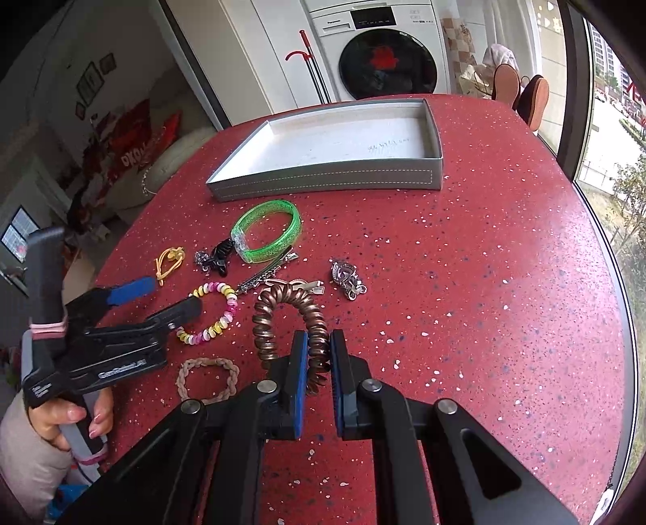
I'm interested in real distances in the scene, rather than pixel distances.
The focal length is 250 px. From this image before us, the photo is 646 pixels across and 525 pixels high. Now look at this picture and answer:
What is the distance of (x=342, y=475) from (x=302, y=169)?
0.863 ft

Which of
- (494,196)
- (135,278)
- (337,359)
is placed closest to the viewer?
(337,359)

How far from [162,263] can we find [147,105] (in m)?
2.197

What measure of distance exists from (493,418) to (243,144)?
45.2 centimetres

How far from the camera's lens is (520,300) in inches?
5.20

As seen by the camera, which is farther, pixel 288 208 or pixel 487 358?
pixel 288 208

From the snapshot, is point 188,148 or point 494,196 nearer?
point 494,196

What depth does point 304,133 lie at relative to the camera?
0.376m

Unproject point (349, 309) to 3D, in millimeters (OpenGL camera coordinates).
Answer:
(23, -24, -174)

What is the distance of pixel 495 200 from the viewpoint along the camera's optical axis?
0.610 feet

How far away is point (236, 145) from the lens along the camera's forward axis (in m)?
0.464

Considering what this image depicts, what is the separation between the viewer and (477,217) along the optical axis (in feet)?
0.601

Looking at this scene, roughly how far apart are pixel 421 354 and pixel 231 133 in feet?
2.154

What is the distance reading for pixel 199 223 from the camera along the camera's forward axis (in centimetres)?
31.3

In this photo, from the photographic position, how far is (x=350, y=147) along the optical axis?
11.81 inches

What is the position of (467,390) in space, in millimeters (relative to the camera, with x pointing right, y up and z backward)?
(90, -68, -117)

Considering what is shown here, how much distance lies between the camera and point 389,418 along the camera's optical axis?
5.8 cm

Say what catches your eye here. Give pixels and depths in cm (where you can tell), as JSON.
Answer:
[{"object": "brown spiral hair tie", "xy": [289, 323]}, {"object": "silver brooch", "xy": [347, 277], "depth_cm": 18.2}, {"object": "braided tan bracelet", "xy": [208, 380]}]
